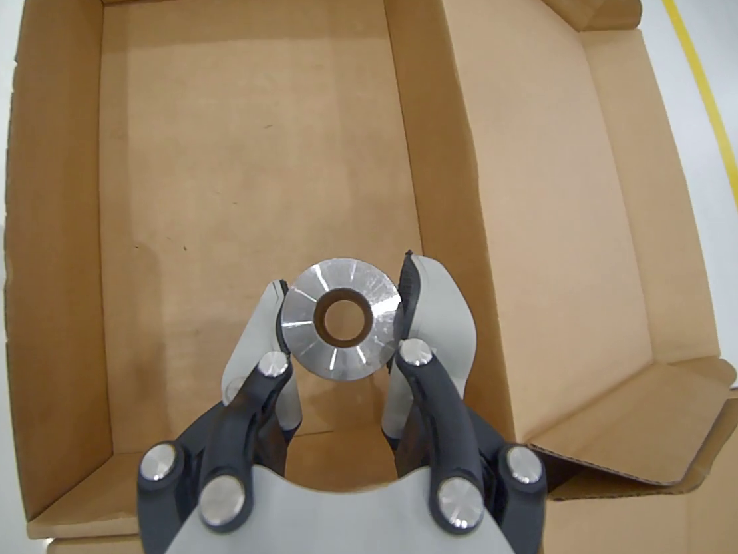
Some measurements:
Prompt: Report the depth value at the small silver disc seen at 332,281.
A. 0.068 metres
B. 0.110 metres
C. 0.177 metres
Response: B.

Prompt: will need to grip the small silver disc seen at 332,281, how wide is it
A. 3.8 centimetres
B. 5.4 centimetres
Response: A.

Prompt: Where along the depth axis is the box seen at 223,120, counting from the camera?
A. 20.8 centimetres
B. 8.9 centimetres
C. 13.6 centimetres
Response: A.

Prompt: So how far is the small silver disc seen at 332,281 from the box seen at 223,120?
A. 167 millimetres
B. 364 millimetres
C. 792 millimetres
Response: A.

